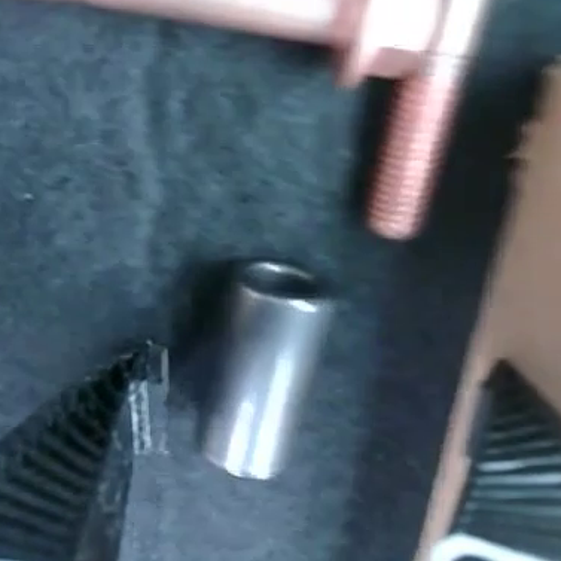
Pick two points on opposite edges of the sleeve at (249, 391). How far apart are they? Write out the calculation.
Physical span ~ 4.1 cm
Endpoints: (224, 470), (290, 265)
Apparent span = sqrt((290 - 224)**2 + (470 - 265)**2) = 215 px
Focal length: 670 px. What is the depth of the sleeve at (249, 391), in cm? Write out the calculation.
Distance = focal length * physical span / apparent span = 670 * 4.1 / 215 = 12.8 cm
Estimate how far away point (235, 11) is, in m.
0.10
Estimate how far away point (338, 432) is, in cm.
14.2
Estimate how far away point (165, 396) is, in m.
0.13
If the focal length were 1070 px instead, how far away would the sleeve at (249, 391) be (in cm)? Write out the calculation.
Distance = focal length * physical span / apparent span = 1070 * 4.1 / 215 = 20.4 cm
